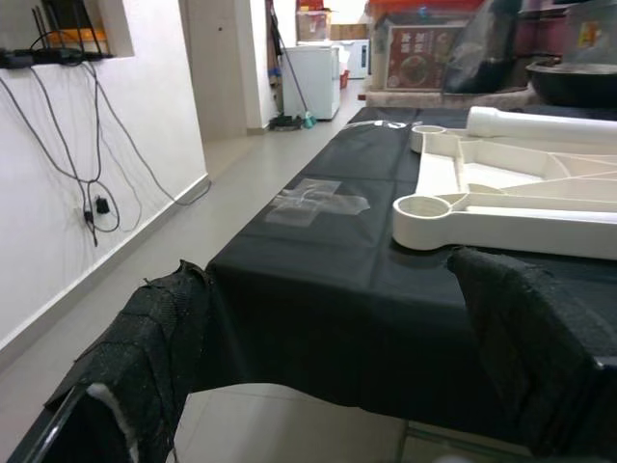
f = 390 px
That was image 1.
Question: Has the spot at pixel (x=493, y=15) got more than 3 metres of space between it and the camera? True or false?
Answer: false

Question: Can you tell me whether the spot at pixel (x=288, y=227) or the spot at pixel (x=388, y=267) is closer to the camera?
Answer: the spot at pixel (x=388, y=267)

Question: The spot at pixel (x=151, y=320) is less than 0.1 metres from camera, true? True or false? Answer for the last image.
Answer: true

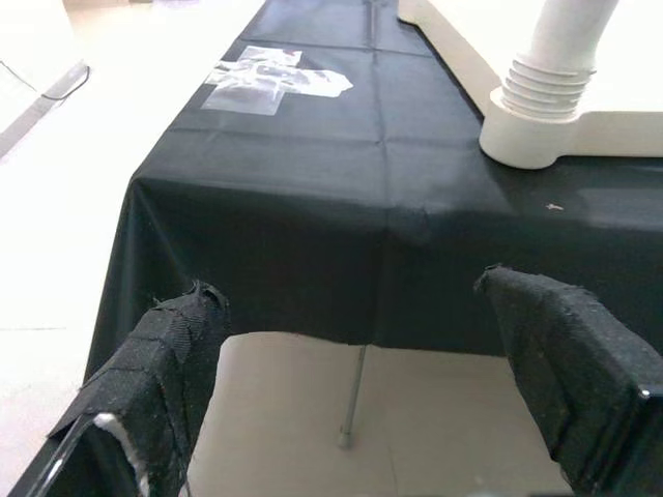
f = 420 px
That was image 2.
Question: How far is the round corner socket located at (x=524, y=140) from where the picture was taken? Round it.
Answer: 0.25 metres

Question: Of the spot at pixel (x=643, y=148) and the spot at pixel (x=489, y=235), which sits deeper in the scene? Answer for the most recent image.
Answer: the spot at pixel (x=643, y=148)

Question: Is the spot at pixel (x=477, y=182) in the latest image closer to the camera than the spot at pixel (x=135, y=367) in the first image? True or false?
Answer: false

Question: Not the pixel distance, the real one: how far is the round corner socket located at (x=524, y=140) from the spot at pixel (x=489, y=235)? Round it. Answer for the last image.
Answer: 0.06 metres

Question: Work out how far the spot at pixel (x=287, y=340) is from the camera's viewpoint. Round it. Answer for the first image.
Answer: 0.34 metres

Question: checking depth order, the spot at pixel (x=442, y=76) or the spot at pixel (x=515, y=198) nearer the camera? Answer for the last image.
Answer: the spot at pixel (x=515, y=198)

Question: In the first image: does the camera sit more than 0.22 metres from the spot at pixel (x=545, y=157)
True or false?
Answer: true

